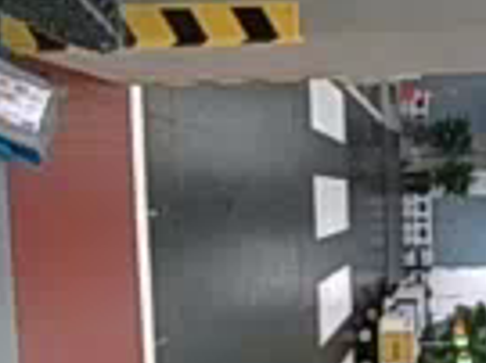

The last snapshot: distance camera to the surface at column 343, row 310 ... 806 cm
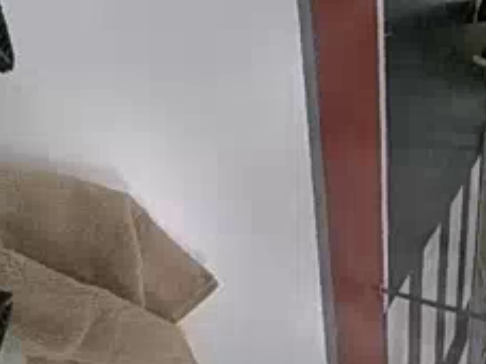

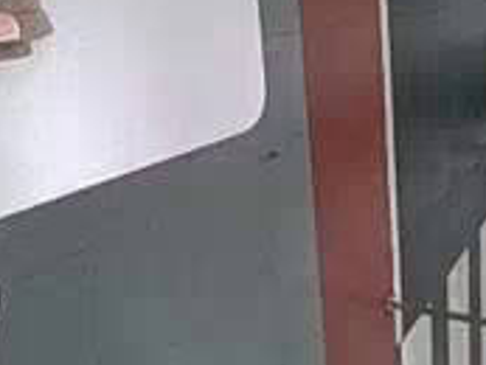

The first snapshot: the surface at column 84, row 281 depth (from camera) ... 268 cm
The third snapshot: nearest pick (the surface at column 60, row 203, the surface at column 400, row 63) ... The surface at column 60, row 203
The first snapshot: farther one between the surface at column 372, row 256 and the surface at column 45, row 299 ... The surface at column 372, row 256
